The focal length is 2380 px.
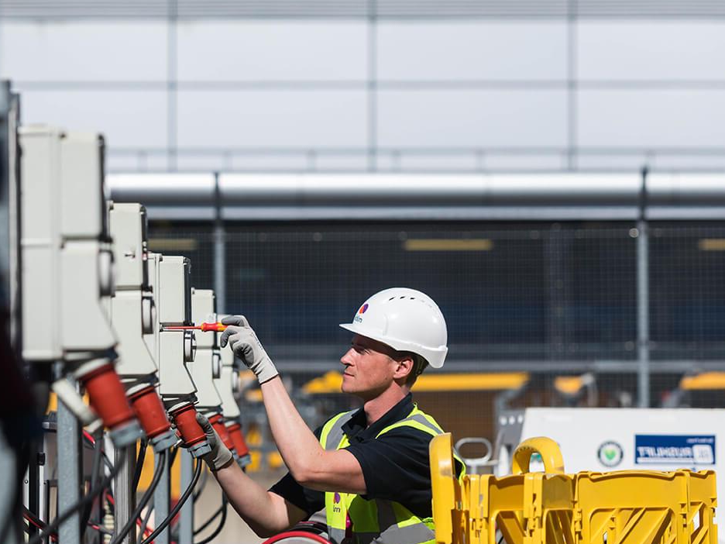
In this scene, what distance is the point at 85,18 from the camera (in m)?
33.3

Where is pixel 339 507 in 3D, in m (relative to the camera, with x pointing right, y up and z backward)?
(-0.08, -0.82, -8.30)

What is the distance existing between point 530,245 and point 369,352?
18430mm

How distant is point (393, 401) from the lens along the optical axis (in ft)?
27.9

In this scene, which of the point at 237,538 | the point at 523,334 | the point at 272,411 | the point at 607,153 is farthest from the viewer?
the point at 607,153

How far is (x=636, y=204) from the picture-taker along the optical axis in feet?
95.4

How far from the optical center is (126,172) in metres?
31.5

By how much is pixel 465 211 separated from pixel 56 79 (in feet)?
24.6

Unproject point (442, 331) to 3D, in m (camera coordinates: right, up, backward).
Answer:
(0.29, -0.22, -8.66)

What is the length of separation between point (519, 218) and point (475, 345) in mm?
1803

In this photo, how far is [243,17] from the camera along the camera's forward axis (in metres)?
33.2

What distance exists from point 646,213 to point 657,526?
17.1m

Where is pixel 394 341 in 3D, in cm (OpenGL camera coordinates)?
(11, -24, -837)

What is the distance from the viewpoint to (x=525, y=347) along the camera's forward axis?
26.6 meters

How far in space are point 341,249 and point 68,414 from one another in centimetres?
1862

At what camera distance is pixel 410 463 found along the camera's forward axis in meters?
7.72

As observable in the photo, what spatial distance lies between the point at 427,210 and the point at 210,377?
18.0m

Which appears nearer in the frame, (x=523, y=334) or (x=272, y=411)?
(x=272, y=411)

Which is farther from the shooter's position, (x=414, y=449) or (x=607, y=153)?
(x=607, y=153)

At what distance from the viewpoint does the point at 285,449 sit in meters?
7.33

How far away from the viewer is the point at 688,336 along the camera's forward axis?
1064 inches

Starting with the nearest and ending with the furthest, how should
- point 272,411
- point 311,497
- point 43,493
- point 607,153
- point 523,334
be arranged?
point 272,411
point 311,497
point 43,493
point 523,334
point 607,153

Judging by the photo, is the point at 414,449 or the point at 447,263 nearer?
the point at 414,449
